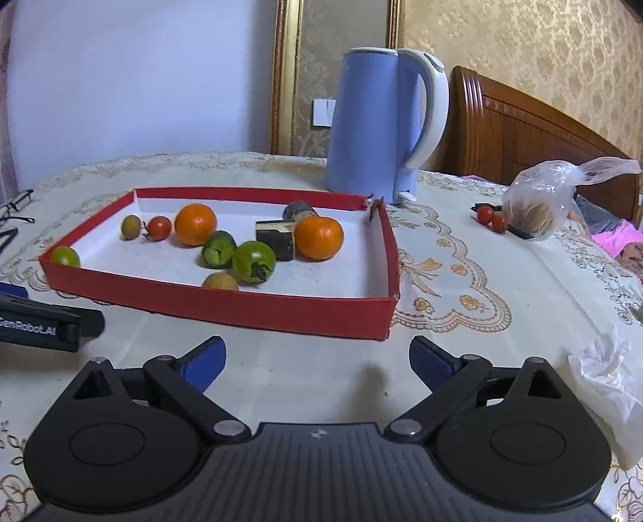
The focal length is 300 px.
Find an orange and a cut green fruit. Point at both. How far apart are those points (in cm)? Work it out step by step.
Orange: at (318, 236), depth ≈ 25.8 cm
Cut green fruit: at (220, 247), depth ≈ 24.4 cm
Difference in the image plane ≈ 8.3 cm
Depth difference = 25.8 − 24.4 = 1.4 cm
Total distance = √(difference in the image plane² + depth difference²) = √(8.3² + 1.4²) = 8.4 cm
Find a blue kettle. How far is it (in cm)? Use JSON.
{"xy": [380, 142], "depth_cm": 38.1}
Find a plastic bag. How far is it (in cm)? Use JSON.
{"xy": [539, 200], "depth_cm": 32.2}
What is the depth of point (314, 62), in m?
0.77
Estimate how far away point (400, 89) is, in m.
0.34
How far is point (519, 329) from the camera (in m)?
0.20
